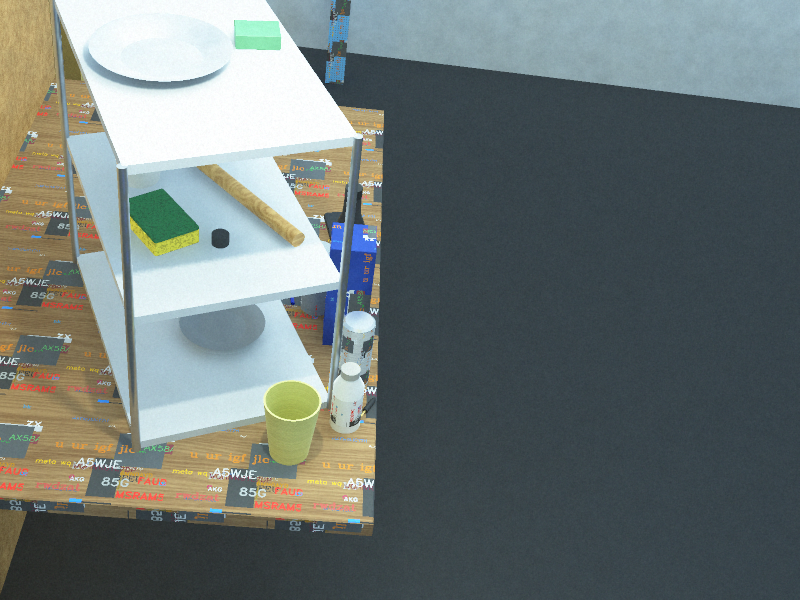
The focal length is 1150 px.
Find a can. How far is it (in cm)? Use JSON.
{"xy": [358, 342], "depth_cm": 182.6}
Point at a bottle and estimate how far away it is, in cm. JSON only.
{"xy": [347, 399], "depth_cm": 177.2}
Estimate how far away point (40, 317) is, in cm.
194.9
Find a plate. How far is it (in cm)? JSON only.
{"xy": [160, 47], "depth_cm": 165.1}
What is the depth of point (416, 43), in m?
4.480
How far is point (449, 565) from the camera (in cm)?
266.4
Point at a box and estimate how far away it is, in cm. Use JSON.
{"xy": [257, 35], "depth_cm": 167.3}
